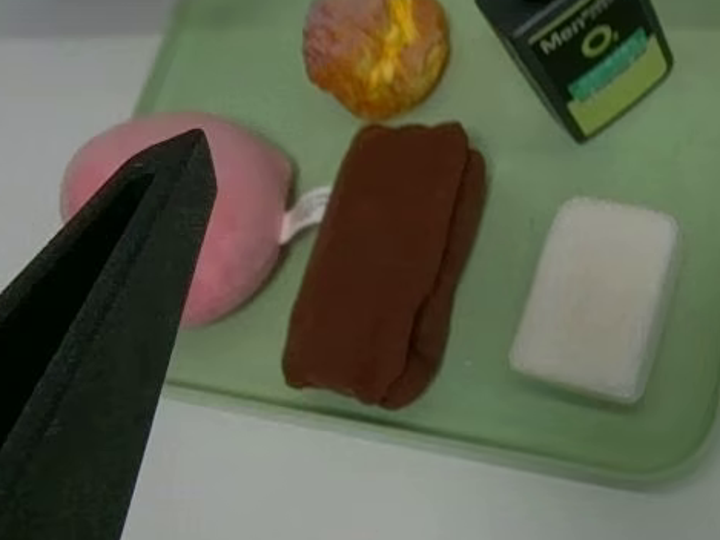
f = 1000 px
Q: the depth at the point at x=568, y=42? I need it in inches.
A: 16.2 in
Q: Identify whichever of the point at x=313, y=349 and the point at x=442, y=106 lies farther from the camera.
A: the point at x=442, y=106
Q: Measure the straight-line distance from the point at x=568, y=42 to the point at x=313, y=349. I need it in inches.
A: 6.9 in
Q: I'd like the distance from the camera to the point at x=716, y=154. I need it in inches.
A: 17.5 in
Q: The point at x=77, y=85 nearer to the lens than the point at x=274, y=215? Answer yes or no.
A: no
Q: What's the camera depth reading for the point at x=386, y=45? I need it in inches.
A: 20.1 in
